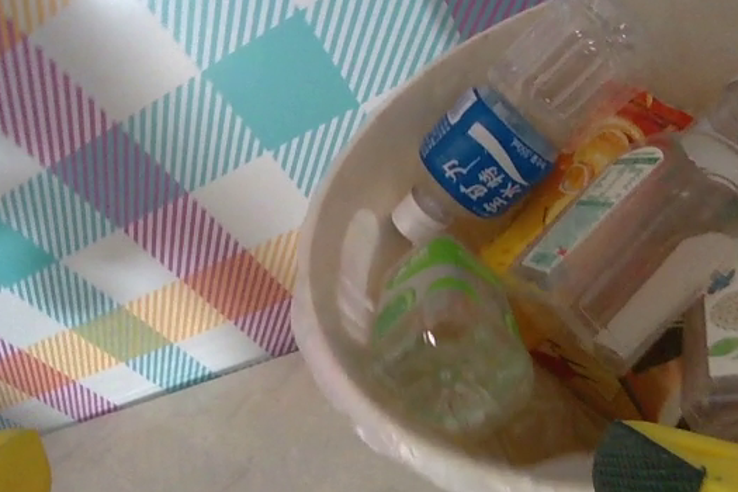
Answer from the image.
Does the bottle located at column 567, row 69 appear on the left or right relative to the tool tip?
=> Right.
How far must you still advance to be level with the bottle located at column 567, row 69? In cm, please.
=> 21.4 cm.
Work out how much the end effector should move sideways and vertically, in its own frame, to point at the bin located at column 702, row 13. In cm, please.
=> 19.1 cm to the right / 5.6 cm up.
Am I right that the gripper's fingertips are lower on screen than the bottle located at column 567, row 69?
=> Yes.
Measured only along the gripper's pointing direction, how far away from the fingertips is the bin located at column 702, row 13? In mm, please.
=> 228 mm.
